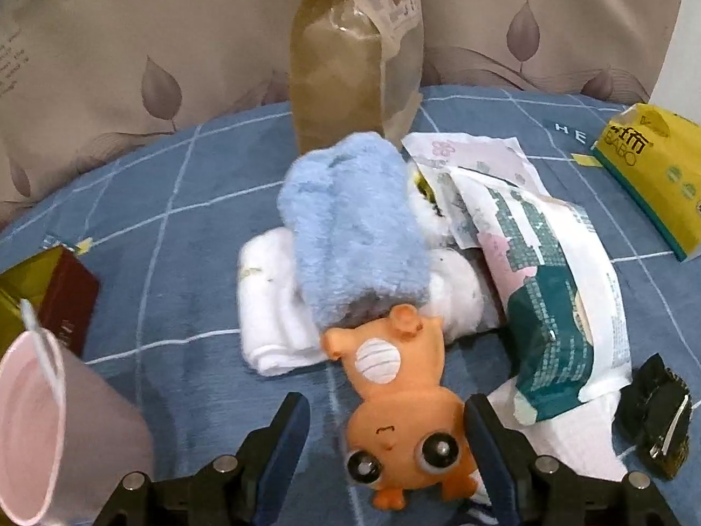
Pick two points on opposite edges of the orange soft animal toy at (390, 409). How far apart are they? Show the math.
Actual size ≈ 4.2 cm
Opposite edges: (350, 418), (457, 396)
Size in pixels = √((457 - 350)² + (418 - 396)²) = 109 px
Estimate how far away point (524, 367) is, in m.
0.13
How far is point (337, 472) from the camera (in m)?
0.14
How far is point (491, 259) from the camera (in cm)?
14.3
